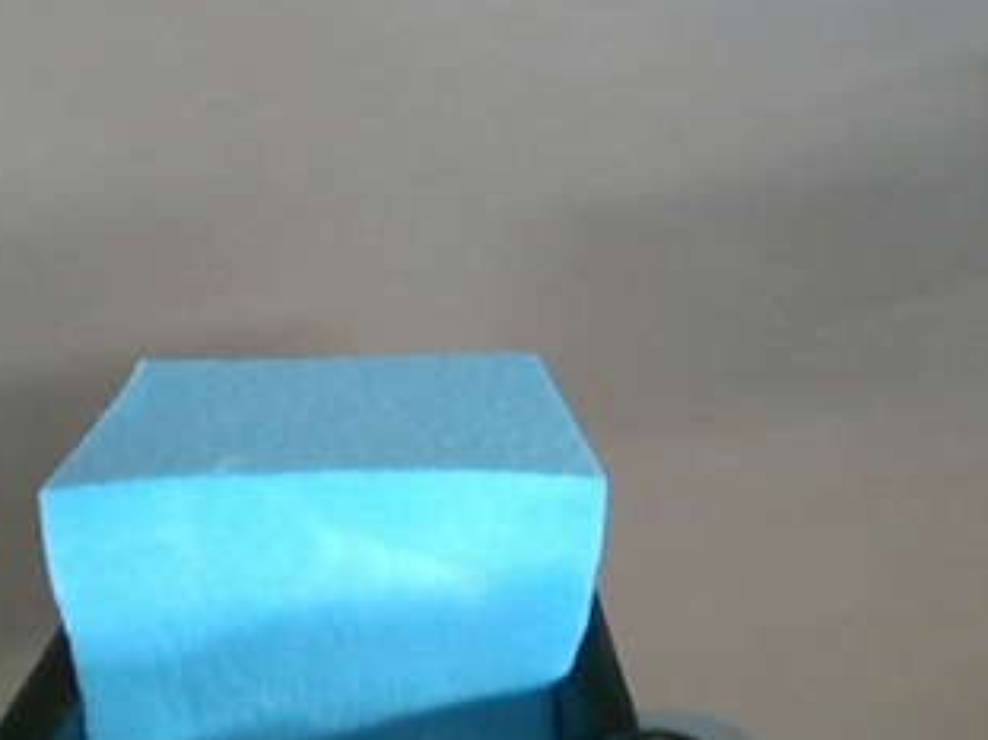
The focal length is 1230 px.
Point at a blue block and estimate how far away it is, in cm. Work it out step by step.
Position in the image: (322, 560)
Edges: (74, 655), (573, 655)
Size in the image = 573 - 74 = 499 px
True size ≈ 5.3 cm
Distance from the camera = focal length × true size / size in the image = 1230 × 5.3 / 499 = 13.1 cm
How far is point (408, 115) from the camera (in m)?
0.323
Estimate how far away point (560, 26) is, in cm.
32.4
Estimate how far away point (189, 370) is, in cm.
16.9
